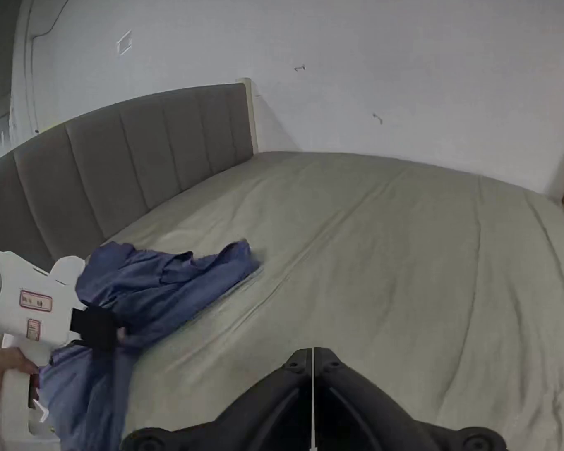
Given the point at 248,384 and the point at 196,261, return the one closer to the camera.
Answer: the point at 248,384
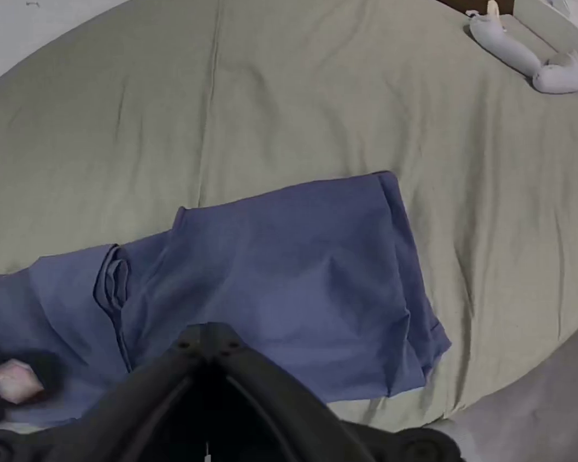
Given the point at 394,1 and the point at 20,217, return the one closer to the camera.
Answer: the point at 20,217
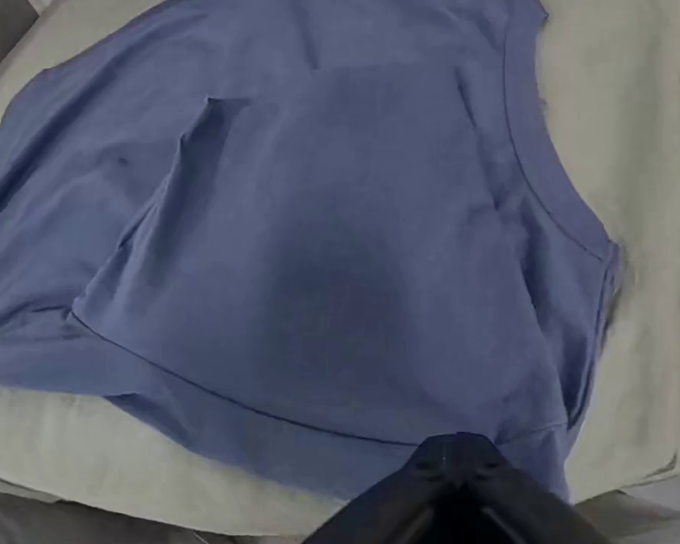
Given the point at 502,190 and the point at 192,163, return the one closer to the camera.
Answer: the point at 502,190
